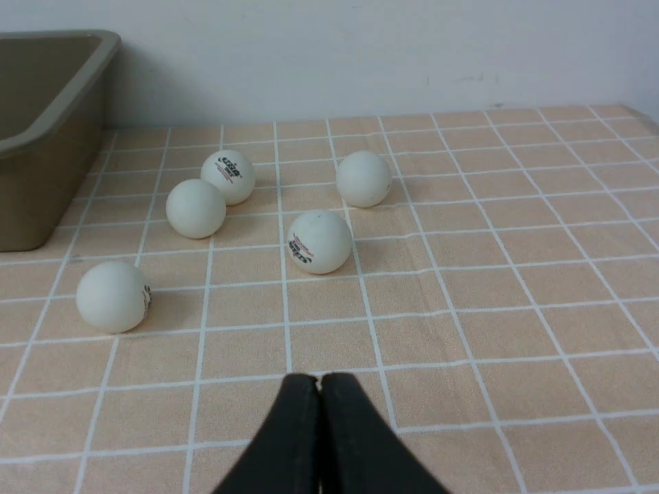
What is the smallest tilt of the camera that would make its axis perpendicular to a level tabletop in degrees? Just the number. 54
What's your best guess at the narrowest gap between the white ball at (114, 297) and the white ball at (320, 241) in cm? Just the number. 8.4
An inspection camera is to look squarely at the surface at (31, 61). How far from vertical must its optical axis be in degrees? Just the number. 85
